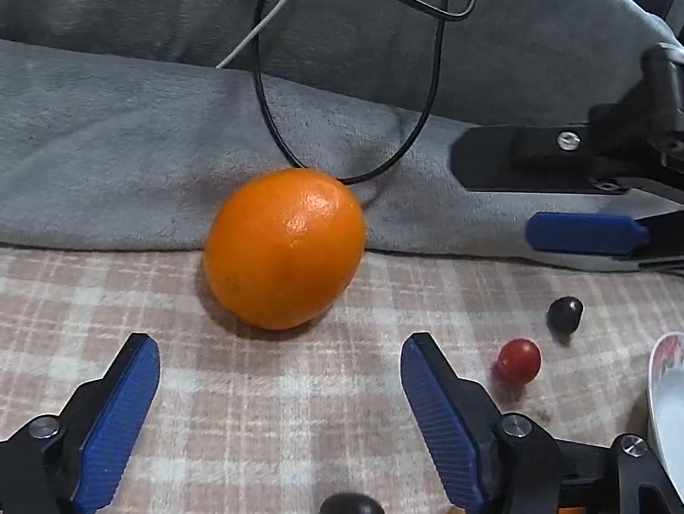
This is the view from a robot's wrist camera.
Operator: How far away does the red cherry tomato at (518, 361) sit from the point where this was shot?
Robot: 18.8 centimeters
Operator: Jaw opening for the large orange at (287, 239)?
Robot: 6.2 centimeters
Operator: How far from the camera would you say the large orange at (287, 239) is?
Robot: 16.5 centimeters
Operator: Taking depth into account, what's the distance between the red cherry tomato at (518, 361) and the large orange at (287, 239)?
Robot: 13.6 centimeters
